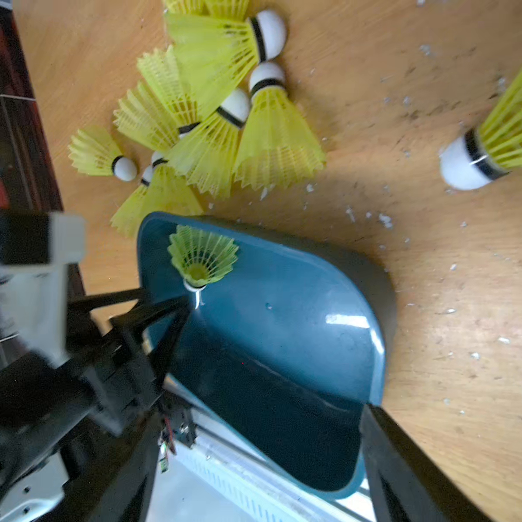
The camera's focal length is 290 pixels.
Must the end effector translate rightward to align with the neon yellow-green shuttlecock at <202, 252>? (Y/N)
N.
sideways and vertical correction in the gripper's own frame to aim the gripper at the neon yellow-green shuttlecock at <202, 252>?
Left by 4.6 centimeters / down by 3.2 centimeters.
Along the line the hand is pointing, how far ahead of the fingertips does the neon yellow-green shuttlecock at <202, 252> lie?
About 19.0 centimeters.
